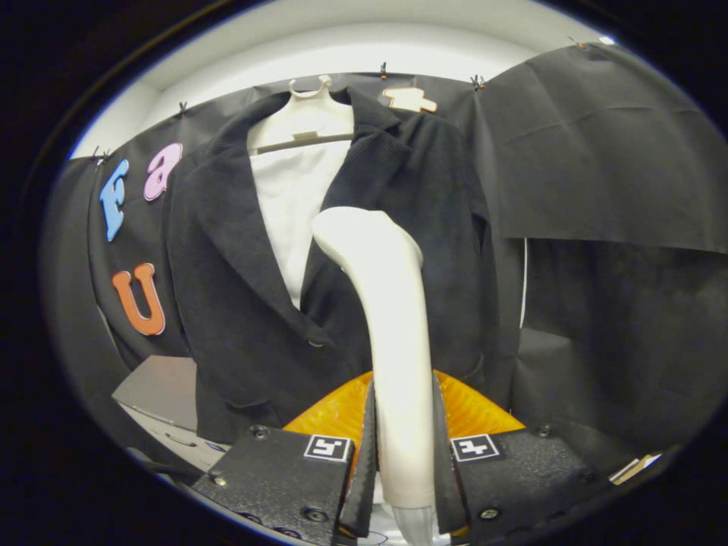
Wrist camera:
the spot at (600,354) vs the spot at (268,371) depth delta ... 0.197m
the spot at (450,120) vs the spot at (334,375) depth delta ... 0.474m
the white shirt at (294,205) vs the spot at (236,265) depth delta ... 0.040m
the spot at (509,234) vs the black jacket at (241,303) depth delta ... 0.474m
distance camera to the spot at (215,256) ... 0.213m
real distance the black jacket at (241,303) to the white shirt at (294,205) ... 0.121m
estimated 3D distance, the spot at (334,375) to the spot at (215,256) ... 0.183m
